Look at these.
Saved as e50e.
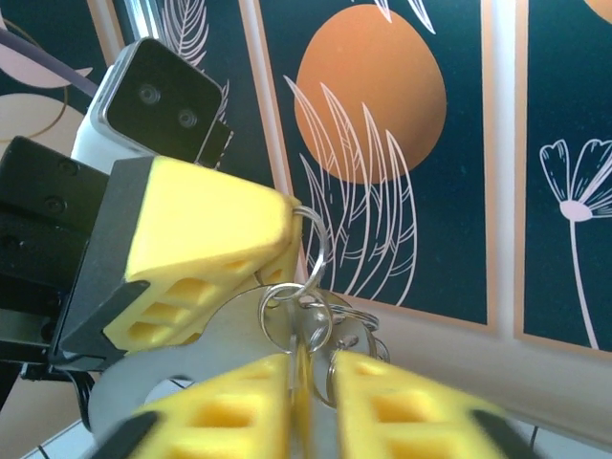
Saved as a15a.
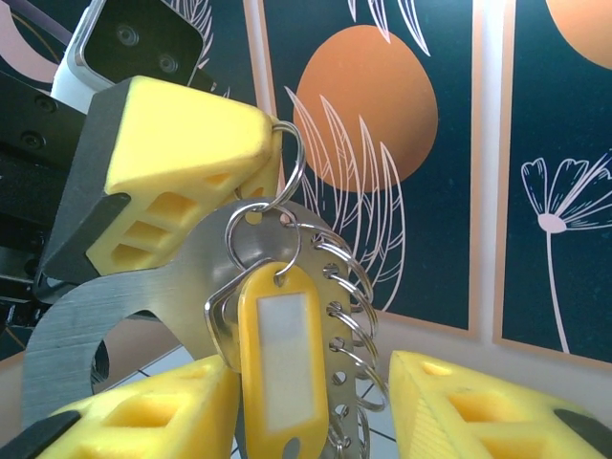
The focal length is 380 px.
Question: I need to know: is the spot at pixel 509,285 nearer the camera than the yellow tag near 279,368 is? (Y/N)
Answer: N

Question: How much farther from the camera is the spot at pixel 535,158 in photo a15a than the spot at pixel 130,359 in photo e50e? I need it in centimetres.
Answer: 32cm

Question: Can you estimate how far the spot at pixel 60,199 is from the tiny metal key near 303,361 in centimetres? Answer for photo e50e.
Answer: 10cm

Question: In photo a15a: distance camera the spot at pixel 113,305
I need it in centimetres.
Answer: 10cm

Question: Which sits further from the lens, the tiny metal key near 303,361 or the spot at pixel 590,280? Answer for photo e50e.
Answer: the spot at pixel 590,280

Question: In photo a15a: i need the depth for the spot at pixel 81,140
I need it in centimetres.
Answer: 11cm

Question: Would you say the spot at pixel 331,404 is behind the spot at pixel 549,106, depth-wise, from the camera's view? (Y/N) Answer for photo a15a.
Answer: N

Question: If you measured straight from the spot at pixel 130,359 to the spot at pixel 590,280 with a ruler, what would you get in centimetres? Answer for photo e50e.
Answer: 47cm

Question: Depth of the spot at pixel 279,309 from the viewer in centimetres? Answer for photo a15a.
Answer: 9cm

